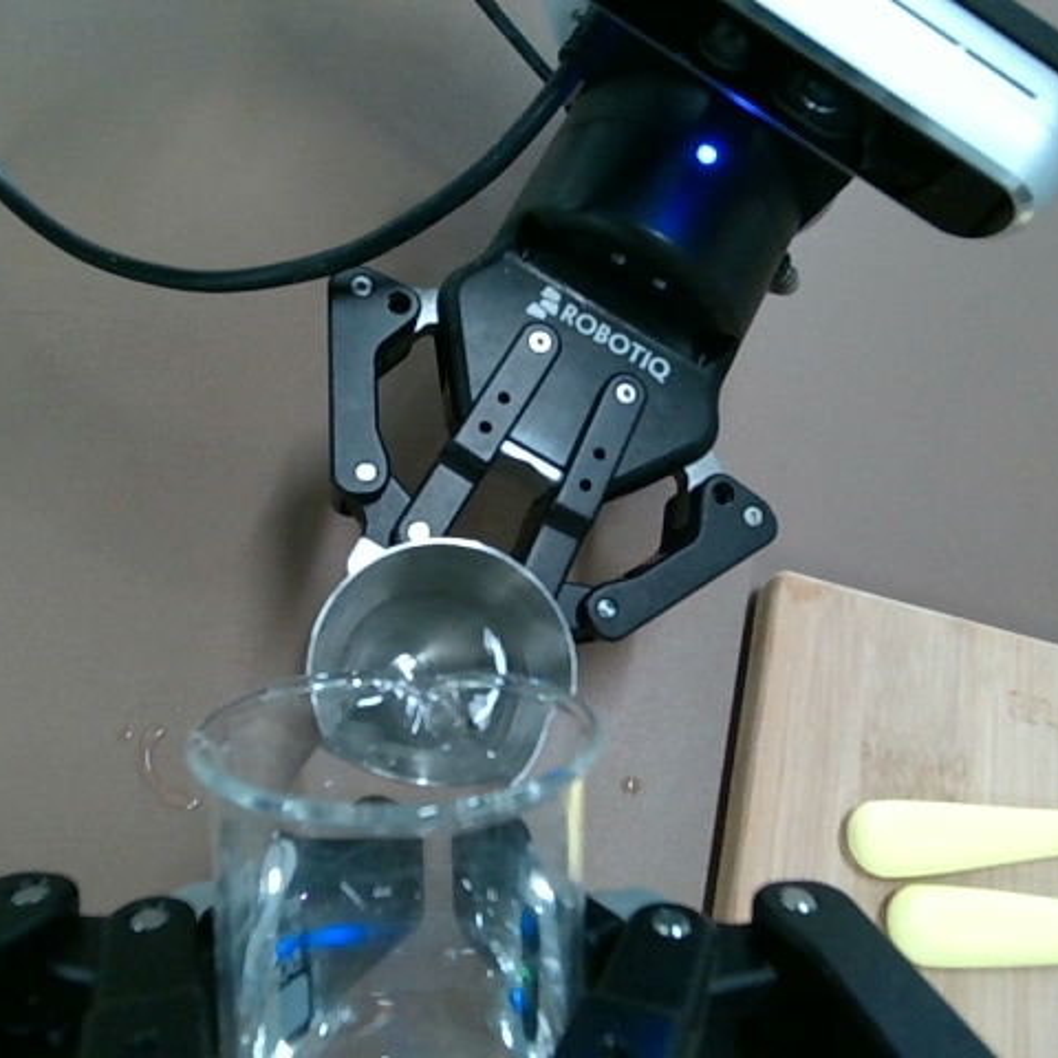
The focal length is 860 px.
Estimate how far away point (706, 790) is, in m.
0.280
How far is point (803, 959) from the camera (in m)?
0.096
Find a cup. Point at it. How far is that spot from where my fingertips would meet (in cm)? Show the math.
Where the fingertips would meet: at (436, 843), depth ≈ 16.4 cm
Cup: at (402, 902), depth ≈ 10.7 cm
Forward = object depth - fingertip depth = 10.7 - 16.4 = -5.7 cm
Right of the fingertips ≈ -0.1 cm
Down from the fingertips ≈ -1.3 cm
Total distance = √(forward² + right² + down²) = √((-5.7)² + (-0.1)² + (-1.3)²) = 5.8 cm
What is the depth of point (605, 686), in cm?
28.9
